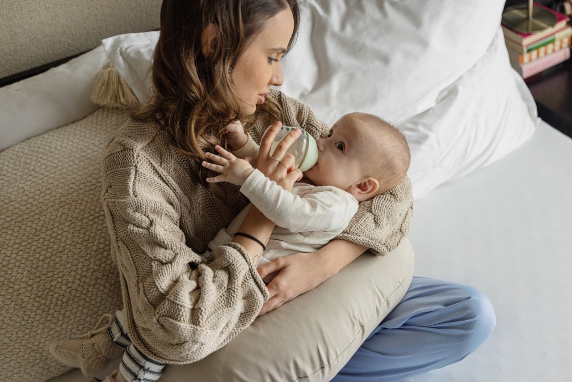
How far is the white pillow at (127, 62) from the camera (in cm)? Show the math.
Opposite edges: (142, 32), (142, 104)
Actual size: about 19.0 cm
Size in the image = 104 - 32 = 72 px
Focal length: about 520 px
Depth = focal length * actual size / size in the image = 520 * 19.0 / 72 = 137.2 cm
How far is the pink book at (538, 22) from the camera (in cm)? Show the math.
Opposite edges: (505, 36), (560, 12)
Actual size: about 24.6 cm
Size in the image = sqrt((560 - 505)^2 + (36 - 12)^2) = 60 px
Depth = focal length * actual size / size in the image = 520 * 24.6 / 60 = 213.2 cm
